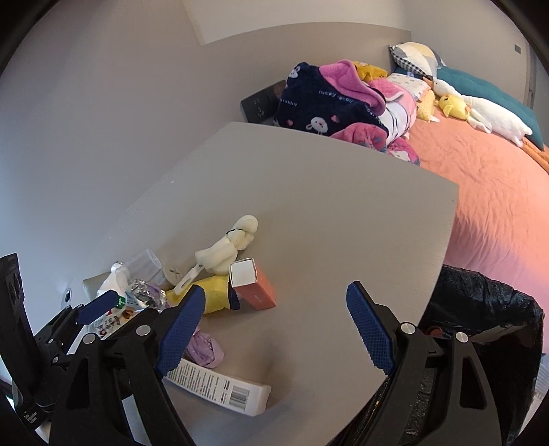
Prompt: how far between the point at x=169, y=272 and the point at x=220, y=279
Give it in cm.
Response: 6.3 centimetres

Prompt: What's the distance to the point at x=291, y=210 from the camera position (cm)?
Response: 24.6 centimetres

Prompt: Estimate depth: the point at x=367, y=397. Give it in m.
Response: 0.117 metres

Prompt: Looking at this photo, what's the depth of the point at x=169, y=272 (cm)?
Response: 20.7 centimetres

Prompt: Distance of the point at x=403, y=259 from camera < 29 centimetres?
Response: Yep

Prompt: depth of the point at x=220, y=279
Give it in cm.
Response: 19.7 centimetres

